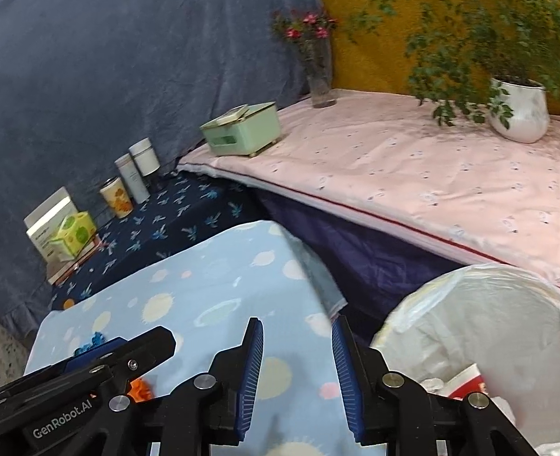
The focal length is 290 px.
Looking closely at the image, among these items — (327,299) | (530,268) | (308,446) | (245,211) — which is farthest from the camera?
(245,211)

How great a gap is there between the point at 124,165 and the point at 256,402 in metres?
0.94

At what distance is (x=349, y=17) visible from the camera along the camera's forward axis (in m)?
0.82

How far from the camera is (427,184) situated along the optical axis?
0.41m

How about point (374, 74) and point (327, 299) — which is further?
point (374, 74)

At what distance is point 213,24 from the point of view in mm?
880

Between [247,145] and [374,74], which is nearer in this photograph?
[247,145]

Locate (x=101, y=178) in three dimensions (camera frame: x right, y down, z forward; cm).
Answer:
(-65.7, -19.7, 90.1)

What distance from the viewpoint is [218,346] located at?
328 mm

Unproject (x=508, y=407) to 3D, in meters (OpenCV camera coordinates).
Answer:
(0.314, 0.238, 0.241)

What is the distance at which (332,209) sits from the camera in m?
0.47

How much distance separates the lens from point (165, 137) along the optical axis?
99.7 cm

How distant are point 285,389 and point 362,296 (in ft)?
2.01

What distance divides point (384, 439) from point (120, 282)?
0.60 meters

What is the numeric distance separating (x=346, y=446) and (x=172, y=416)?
0.683ft

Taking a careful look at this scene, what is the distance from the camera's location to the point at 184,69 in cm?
91.6

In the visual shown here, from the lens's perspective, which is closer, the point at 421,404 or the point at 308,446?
the point at 421,404

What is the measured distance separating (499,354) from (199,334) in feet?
1.40

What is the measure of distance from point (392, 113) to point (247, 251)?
63.0 centimetres

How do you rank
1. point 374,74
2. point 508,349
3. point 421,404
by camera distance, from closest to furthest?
1. point 421,404
2. point 508,349
3. point 374,74

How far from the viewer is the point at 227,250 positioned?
1.622ft

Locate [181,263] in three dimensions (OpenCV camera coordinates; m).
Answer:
(-0.182, 0.062, 0.506)

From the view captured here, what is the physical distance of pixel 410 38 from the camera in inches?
17.86
